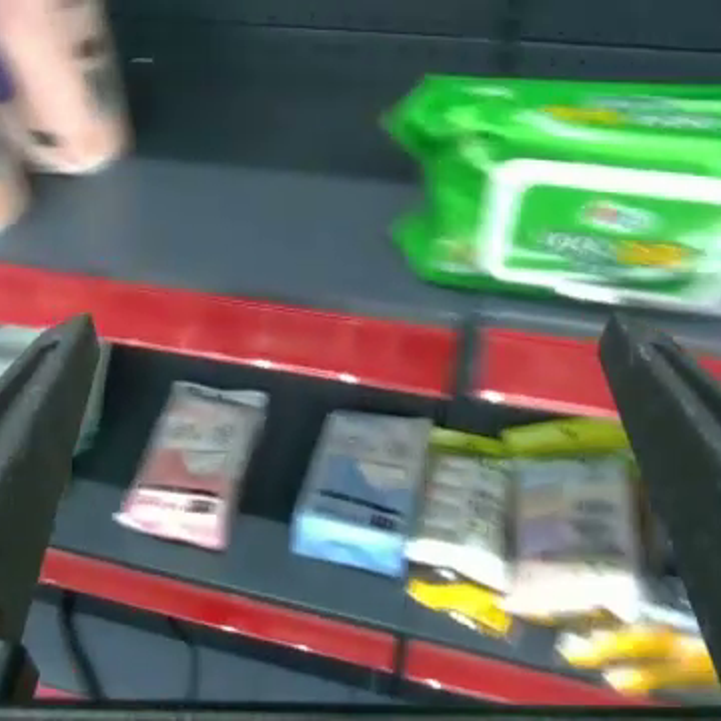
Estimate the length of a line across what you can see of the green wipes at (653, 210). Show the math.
Real size ≈ 11.1 cm
Opposite edges: (652, 307), (656, 85)
Size in pixels = √((656 - 652)² + (307 - 85)²) = 222 px
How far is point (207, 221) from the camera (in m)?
0.447
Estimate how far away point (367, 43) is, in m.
0.547
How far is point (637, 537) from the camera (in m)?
0.637
